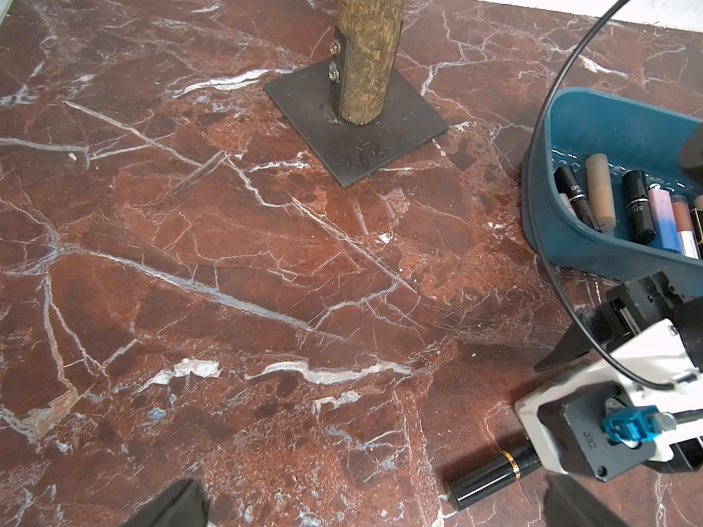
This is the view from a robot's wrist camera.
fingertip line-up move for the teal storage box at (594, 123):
23 cm to the right; 8 cm up
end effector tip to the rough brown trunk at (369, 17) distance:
31 cm
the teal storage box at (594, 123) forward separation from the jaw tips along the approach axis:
33 cm
